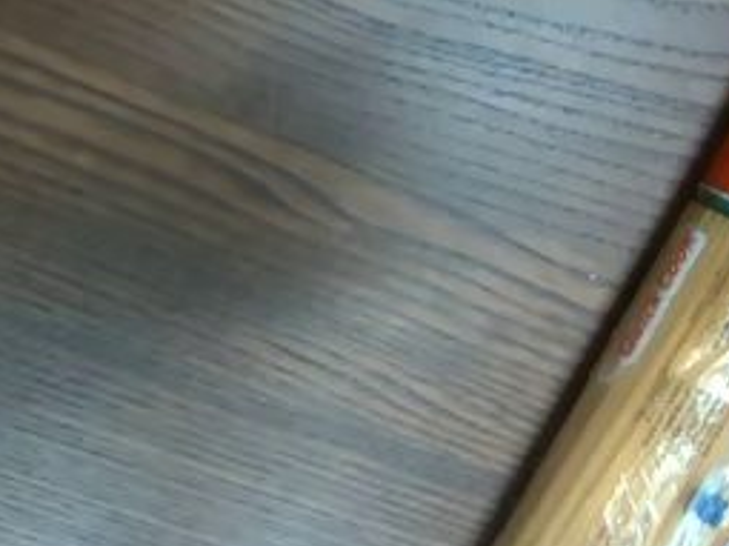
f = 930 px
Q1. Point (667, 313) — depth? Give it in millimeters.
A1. 261 mm.

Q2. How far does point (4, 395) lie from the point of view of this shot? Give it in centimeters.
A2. 27.0 cm.

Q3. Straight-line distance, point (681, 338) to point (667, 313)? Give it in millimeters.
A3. 8 mm.

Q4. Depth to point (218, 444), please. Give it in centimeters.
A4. 28.1 cm.

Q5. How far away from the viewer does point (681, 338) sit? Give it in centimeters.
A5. 25.9 cm.

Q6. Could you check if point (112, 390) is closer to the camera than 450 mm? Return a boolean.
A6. True

